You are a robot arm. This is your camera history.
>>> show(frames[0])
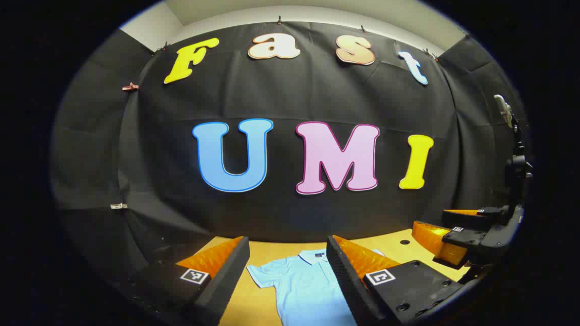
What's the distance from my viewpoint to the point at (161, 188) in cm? About 59.8 cm
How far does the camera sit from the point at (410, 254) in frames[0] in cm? About 44.6 cm
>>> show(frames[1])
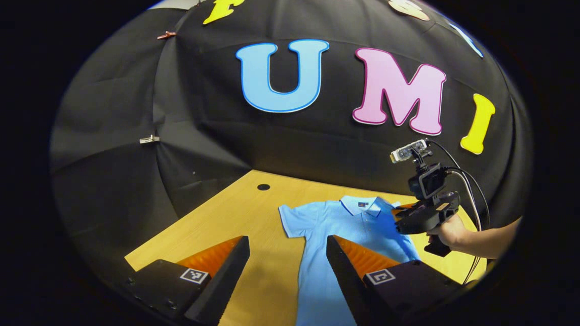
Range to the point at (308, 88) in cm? About 47.4 cm
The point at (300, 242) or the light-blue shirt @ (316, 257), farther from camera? The point at (300, 242)
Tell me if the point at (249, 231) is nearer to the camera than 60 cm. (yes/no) Yes
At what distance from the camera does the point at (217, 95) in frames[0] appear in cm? About 59.4 cm
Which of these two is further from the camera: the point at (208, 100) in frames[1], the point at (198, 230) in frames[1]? The point at (208, 100) in frames[1]
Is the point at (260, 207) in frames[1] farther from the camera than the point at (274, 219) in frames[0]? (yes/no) No
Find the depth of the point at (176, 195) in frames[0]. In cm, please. About 61.2 cm
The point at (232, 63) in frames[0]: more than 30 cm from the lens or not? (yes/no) Yes
